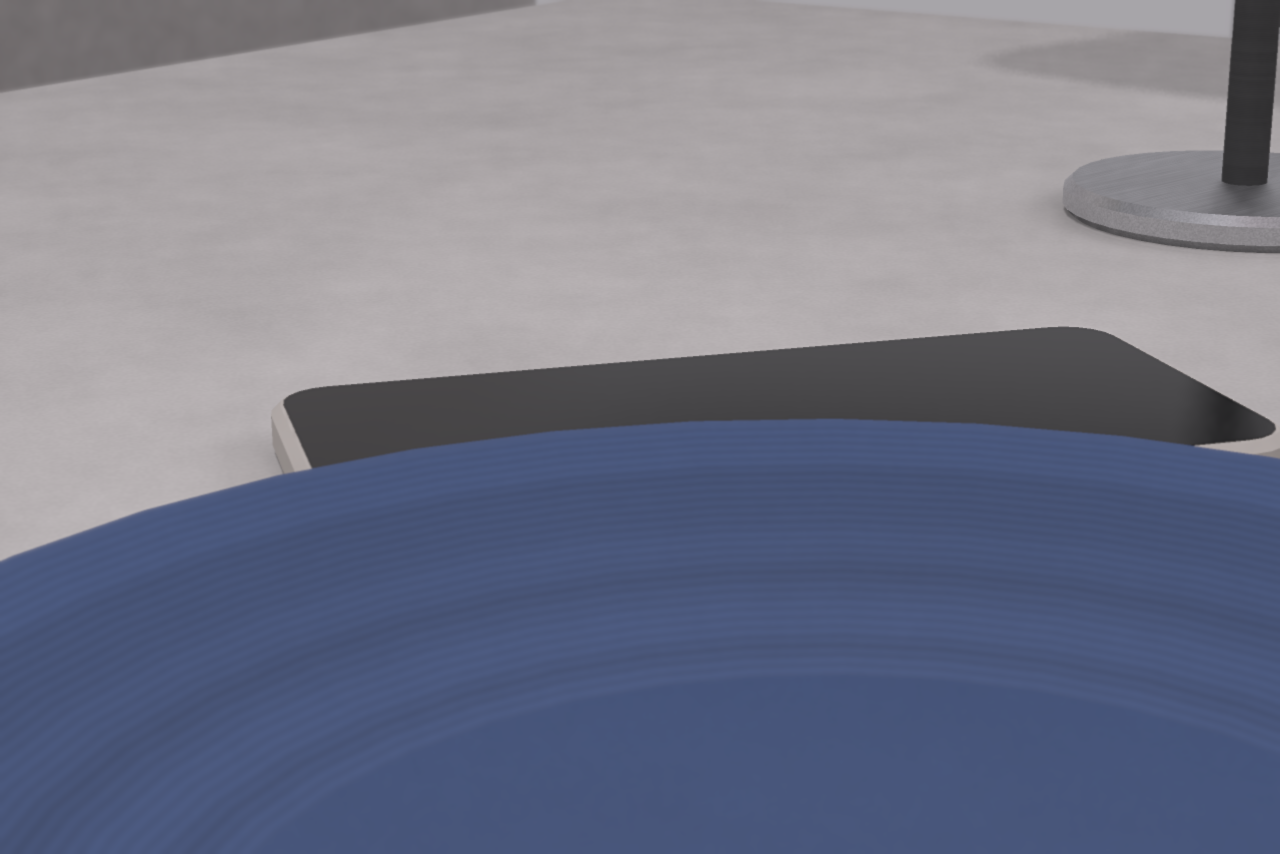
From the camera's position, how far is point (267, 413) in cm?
38.0

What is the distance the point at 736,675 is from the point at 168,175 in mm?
354

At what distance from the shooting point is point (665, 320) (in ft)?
1.434

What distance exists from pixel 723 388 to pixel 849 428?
0.064m

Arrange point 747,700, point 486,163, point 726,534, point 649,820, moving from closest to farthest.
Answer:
point 649,820
point 747,700
point 726,534
point 486,163

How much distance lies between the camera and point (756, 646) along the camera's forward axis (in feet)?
0.881

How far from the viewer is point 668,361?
37.9 centimetres

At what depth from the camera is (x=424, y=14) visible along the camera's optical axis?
5112 millimetres

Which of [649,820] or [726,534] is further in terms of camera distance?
[726,534]

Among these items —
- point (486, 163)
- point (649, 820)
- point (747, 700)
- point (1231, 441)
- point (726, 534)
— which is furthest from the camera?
point (486, 163)

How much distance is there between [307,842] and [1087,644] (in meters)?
0.096

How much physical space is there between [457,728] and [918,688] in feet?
0.177

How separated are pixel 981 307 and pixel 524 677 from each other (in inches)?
8.23

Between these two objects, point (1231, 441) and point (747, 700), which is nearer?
point (747, 700)

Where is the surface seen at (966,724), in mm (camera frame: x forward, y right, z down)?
(252, 37, 33)

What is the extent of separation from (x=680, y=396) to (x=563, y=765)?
125 mm

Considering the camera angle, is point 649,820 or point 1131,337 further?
point 1131,337

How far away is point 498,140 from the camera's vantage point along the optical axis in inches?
24.59

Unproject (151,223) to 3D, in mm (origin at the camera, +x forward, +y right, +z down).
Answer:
(524, -114, -47)

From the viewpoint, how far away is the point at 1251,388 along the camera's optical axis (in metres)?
0.391

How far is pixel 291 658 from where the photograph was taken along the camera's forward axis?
25.4cm

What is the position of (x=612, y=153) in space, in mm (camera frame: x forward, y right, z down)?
(605, -7, -74)

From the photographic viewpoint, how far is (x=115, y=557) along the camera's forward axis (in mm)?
260
